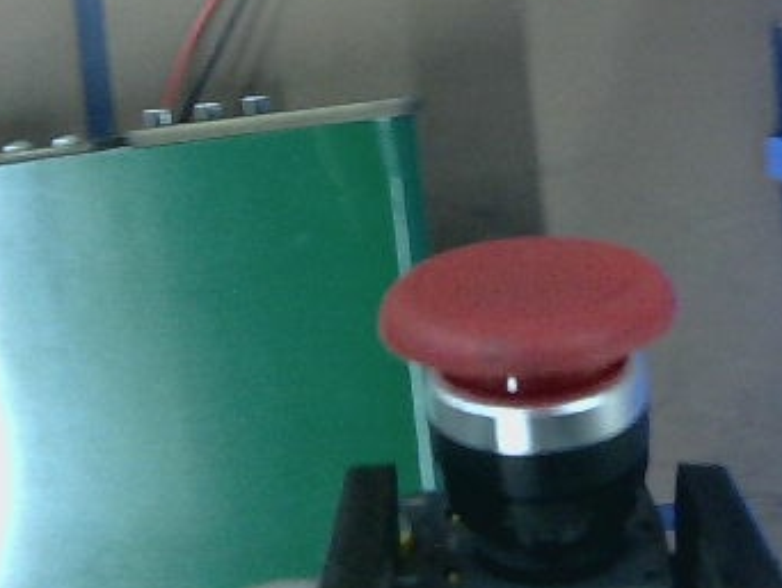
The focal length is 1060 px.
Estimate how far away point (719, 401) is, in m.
0.377
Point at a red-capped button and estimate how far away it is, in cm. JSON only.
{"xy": [511, 316], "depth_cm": 13.8}
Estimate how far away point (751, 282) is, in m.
0.373
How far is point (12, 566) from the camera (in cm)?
31.1
